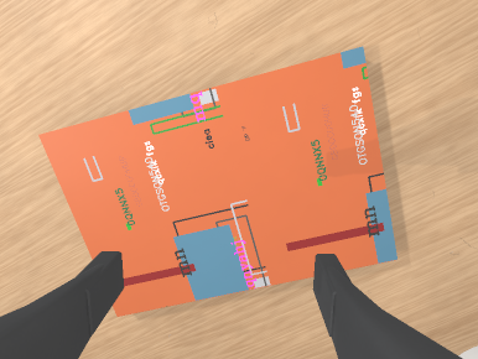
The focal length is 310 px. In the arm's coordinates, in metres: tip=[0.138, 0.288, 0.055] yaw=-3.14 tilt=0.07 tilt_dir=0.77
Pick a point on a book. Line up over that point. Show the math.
Book: at (232, 183)
Where the gripper would land: (240, 187)
Offset right in the picture ≈ -0.006 m
Offset up in the picture ≈ 0.003 m
Picture right, in the arm's axes = (cos(yaw), sin(yaw)) = (cos(-3.14), sin(-3.14)) = (-1.000, -0.002)
Picture up, in the arm's axes = (-sin(yaw), cos(yaw)) = (0.002, -1.000)
Move = offset right * picture right + offset up * picture up = -0.006 * (-1.000, -0.002) + 0.003 * (0.002, -1.000) = (0.006, -0.003) m
Goal = tip + move = (0.138, 0.288) + (0.006, -0.003) = (0.144, 0.285) m
Distance to move = sqrt(0.006^2 + (-0.003)^2) = 0.007 m
Lined up already (within 0.02 m)? 0.007 < 0.02, so yes
